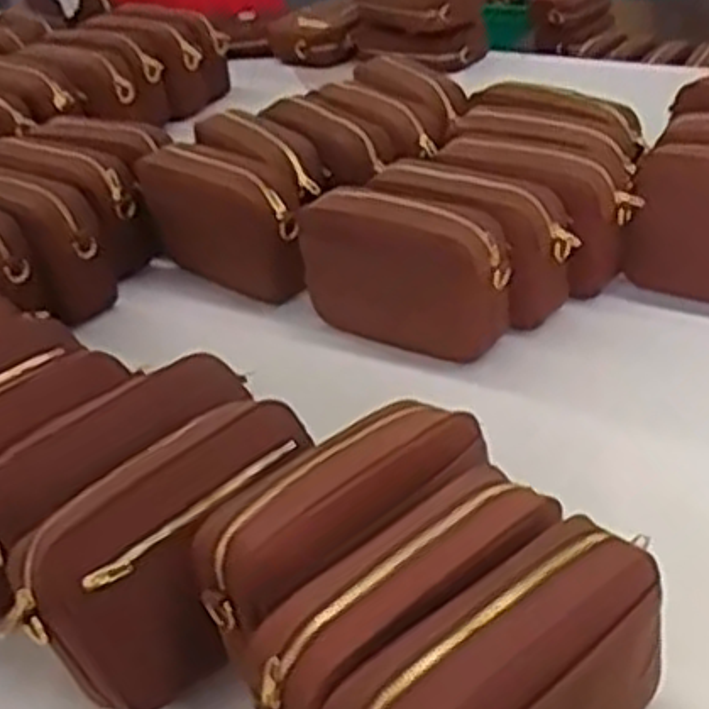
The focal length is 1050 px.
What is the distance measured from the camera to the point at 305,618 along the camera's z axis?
51.0 centimetres

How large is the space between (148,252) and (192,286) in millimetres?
62

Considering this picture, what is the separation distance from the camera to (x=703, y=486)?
710 millimetres

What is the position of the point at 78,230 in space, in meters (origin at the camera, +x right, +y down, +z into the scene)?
(-0.254, -0.112, 1.044)

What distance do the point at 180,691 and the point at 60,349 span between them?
0.31 meters

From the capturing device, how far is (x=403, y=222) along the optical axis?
34.90 inches

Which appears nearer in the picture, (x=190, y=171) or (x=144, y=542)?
(x=144, y=542)

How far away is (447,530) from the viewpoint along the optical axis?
54.2cm

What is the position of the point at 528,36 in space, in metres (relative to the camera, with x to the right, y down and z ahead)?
(0.353, -0.628, 2.147)

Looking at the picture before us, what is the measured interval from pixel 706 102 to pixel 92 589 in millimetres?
734

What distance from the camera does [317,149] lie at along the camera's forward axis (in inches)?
41.97

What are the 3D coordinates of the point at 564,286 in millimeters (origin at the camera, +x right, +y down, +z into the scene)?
(189, -60, 938)

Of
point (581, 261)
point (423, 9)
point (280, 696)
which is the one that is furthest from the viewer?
point (423, 9)

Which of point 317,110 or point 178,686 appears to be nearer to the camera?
point 178,686

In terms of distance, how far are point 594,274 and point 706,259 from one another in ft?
0.33

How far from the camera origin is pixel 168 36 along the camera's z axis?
146.3 cm

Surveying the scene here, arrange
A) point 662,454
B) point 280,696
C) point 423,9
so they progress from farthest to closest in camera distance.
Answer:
1. point 423,9
2. point 662,454
3. point 280,696

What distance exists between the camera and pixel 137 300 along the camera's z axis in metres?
1.08

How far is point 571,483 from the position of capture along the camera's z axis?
73.9cm

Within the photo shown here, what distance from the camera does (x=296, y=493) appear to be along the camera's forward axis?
58.0 centimetres

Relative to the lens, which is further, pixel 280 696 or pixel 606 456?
pixel 606 456

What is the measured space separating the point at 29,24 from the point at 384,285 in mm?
836
